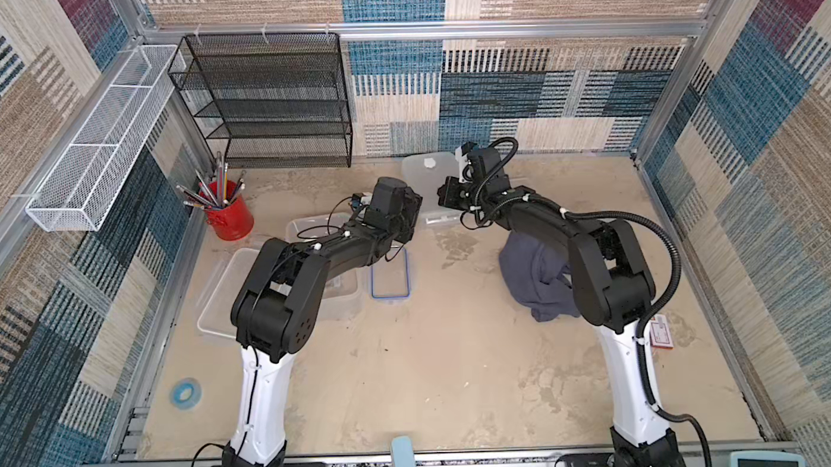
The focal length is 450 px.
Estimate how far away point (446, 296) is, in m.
0.980
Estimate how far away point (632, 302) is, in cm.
60.9
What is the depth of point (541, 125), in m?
1.202
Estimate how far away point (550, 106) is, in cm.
115.3
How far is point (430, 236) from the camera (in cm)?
107.0
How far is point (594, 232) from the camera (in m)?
0.637
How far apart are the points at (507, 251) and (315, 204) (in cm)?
48.2
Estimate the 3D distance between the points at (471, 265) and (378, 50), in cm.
52.9
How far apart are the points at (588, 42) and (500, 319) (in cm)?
64.3
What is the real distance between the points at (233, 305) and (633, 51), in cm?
98.8
